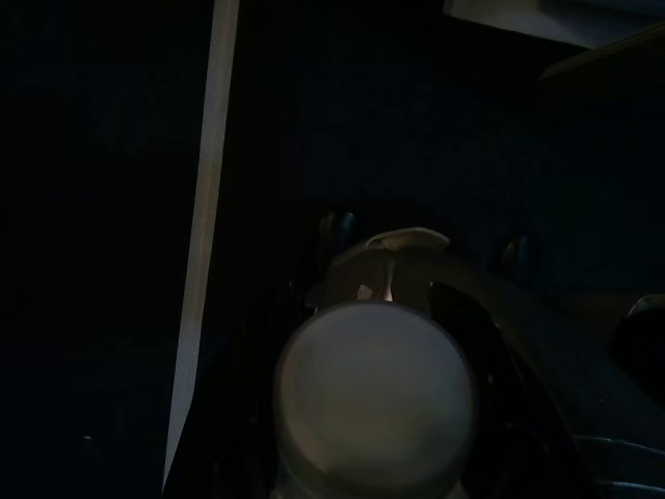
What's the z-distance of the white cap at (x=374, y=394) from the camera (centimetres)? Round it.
Approximately 7 centimetres.

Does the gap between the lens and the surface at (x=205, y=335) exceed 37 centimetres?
Yes.

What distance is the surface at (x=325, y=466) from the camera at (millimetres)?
Approximately 70 millimetres.

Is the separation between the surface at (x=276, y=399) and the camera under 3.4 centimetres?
No.

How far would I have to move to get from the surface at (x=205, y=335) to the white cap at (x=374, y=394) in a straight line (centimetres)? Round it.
Approximately 59 centimetres.

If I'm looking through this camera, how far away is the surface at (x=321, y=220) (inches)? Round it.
Approximately 23 inches.

